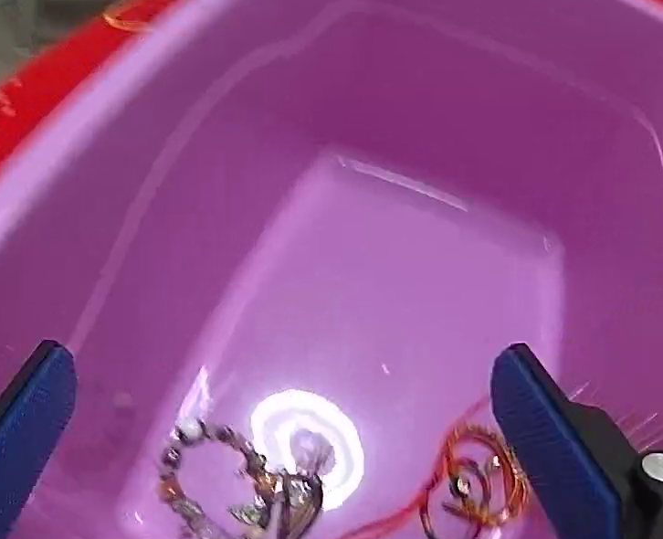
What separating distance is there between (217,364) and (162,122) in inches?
6.29

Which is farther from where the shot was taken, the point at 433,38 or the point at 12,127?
the point at 12,127

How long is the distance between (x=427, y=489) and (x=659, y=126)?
248mm

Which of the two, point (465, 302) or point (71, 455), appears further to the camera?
point (465, 302)

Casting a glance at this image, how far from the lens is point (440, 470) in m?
0.292

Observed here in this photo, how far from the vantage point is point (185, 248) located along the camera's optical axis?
0.783 ft

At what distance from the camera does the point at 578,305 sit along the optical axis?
339 mm

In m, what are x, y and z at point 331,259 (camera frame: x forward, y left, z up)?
(0.357, 0.000, 0.006)

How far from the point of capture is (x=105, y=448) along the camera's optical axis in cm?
21.8

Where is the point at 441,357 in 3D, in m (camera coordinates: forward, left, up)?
(0.333, -0.067, -0.054)

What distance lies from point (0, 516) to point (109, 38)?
18.52 inches

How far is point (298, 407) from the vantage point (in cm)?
29.9

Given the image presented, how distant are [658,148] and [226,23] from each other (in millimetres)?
255

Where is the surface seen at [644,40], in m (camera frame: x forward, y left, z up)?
(0.274, -0.189, 0.127)

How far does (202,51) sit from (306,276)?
0.181 meters

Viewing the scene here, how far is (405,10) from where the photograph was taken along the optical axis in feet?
1.036

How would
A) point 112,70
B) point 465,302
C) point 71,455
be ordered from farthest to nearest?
point 465,302 → point 71,455 → point 112,70

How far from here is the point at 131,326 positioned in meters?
0.211

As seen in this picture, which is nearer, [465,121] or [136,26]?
[465,121]

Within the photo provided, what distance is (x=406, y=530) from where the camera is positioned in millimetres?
271

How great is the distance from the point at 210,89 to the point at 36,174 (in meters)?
0.096

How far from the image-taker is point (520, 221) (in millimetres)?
395

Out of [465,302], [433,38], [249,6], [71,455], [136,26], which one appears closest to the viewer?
[71,455]
